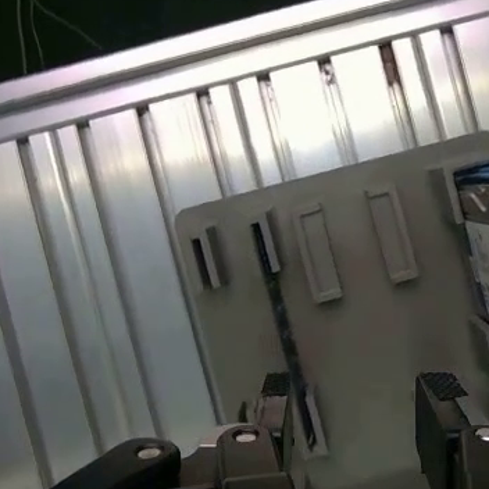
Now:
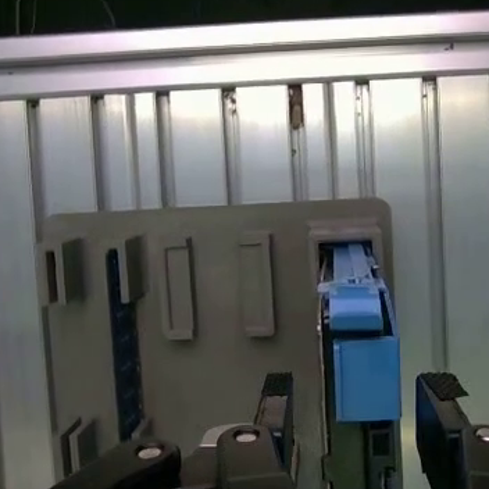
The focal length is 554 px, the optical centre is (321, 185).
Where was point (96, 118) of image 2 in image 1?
[203, 113]
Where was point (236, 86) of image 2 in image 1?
[331, 56]
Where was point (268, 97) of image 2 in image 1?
[363, 60]
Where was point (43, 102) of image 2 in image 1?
[152, 107]
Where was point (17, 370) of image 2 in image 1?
[172, 368]
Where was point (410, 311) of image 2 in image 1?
out of view
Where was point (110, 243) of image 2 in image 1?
[247, 221]
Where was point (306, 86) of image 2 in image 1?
[395, 43]
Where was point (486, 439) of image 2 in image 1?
on the gripper
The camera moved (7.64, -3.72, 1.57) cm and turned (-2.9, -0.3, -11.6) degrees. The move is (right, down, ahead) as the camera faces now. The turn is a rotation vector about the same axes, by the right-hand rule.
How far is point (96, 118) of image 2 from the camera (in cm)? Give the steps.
In image 1: (203, 113)
Lens distortion: small
With the camera's turn undone = (203, 113) rotated by (2.9, 0.3, 11.6) degrees = (225, 62)
Shift in x = 225 - 96 = 129 px
Pixels from centre = 225 - 321 = -96 px
Depth = (focal length × move right - pixels from centre × move ahead) / shift = (554 × 7.64 - (-96) × 1.57) / 129 = (4232.56 - (-150.72)) / 129 = 4383.28 / 129 = 34.0 cm
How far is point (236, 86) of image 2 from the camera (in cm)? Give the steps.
In image 1: (331, 56)
Lens distortion: small
With the camera's turn undone = (331, 56) rotated by (2.9, 0.3, 11.6) degrees = (363, 31)
Shift in x = 363 - 236 = 127 px
Pixels from centre = 363 - 321 = 42 px
Depth = (focal length × move right - pixels from centre × move ahead) / shift = (554 × 7.64 - 42 × 1.57) / 127 = (4232.56 - 65.94) / 127 = 4166.62 / 127 = 32.8 cm
